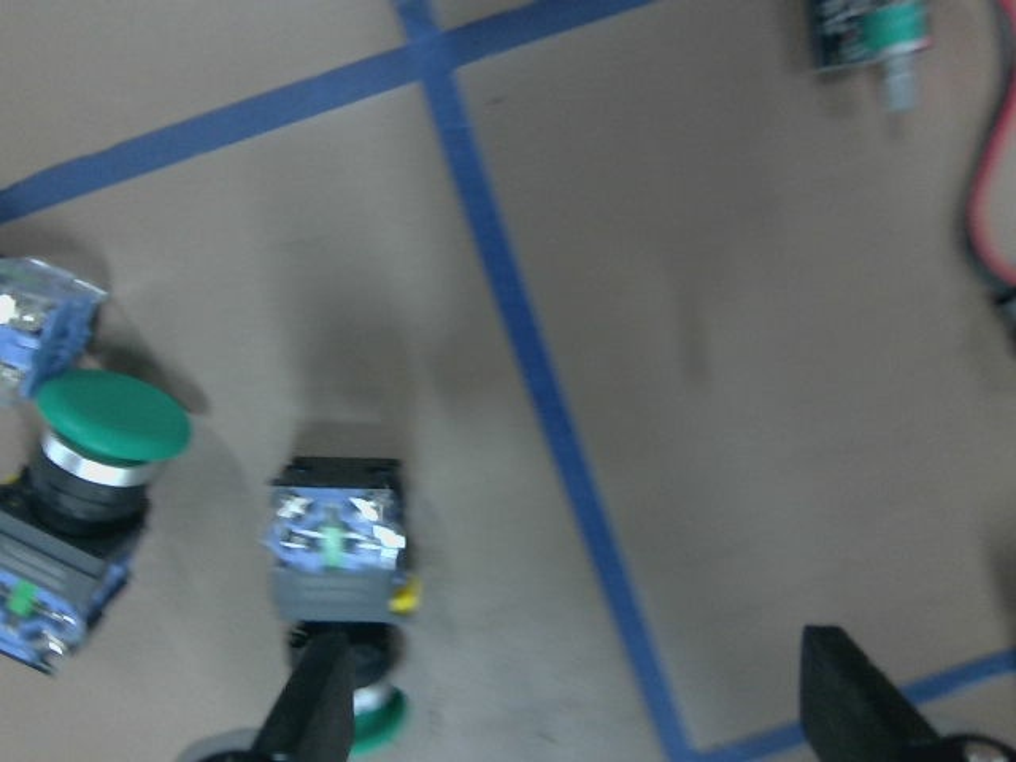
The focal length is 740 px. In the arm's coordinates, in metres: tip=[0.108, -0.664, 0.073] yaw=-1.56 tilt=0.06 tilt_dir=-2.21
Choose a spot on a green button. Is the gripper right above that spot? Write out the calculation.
Green button: pixel (115, 416)
Going straight down, the gripper lands at: (541, 530)
Offset right in the image ≈ -0.113 m
Offset up in the image ≈ 0.046 m
Image right, in the arm's axes = (cos(yaw), sin(yaw)) = (cos(-1.56), sin(-1.56)) = (0.011, -1.000)
Image up, in the arm's axes = (-sin(yaw), cos(yaw)) = (1.000, 0.011)
Move = offset right × image right + offset up × image up = -0.113 × (0.011, -1.000) + 0.046 × (1.000, 0.011) = (0.045, 0.114) m
New position = tip + move = (0.108, -0.664) + (0.045, 0.114) = (0.153, -0.550) m
Distance to move = √(0.045² + 0.114²) = 0.123 m
Lined up (within 0.02 m)? 0.123 ≥ 0.02, so no
